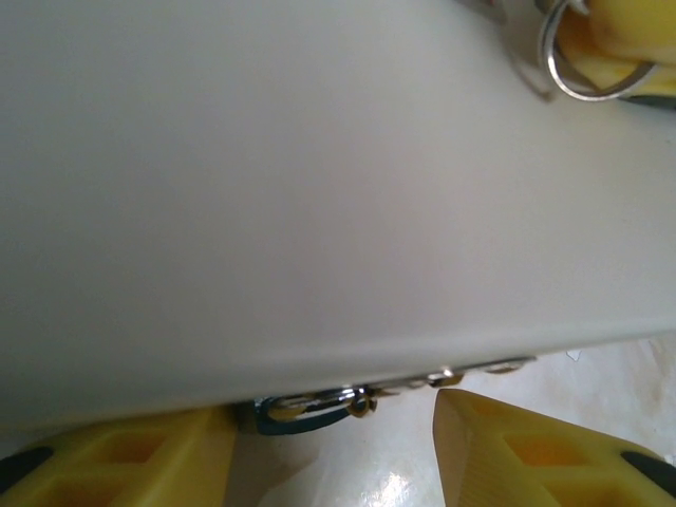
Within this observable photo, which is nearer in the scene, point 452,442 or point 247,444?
point 452,442

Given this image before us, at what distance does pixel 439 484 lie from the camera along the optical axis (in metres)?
0.126

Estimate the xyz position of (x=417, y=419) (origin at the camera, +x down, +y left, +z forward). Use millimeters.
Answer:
(51, -27, 130)

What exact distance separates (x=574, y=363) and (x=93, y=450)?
18.7 centimetres

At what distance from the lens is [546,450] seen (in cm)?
7.2

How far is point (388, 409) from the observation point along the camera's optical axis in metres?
0.126

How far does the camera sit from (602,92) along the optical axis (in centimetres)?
6.3

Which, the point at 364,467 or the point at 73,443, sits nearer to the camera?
the point at 73,443

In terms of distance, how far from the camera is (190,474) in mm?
67

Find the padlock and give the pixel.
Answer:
[304, 410]

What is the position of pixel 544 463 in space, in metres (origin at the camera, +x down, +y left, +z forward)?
(0.036, -0.038, 0.073)

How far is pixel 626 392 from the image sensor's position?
0.194 m

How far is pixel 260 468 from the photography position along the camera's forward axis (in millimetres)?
102

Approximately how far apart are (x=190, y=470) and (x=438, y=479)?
3.45 inches

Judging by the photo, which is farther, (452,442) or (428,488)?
(428,488)

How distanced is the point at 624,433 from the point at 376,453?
0.135 m

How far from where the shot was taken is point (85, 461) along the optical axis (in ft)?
0.203

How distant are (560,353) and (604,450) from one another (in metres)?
0.128
